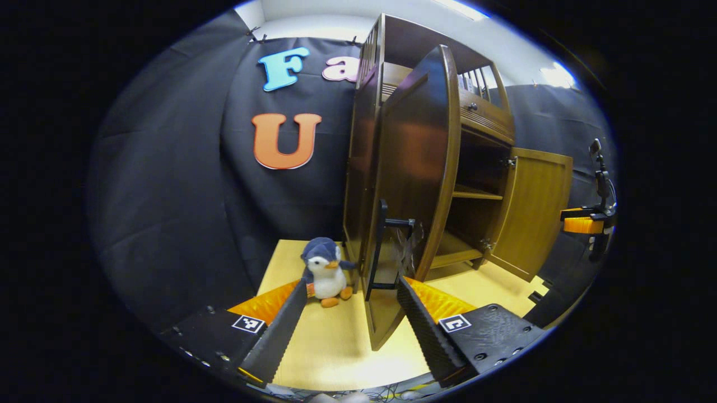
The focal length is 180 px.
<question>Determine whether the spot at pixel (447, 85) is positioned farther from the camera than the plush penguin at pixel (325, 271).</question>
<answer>no</answer>
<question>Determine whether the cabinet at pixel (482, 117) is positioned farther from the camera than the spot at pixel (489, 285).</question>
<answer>no</answer>
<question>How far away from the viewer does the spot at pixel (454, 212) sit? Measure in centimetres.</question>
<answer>80.2</answer>
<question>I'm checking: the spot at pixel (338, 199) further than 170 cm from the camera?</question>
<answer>no</answer>
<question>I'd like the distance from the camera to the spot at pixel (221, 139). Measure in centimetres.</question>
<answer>57.0</answer>
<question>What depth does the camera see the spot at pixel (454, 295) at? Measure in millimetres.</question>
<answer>451</answer>
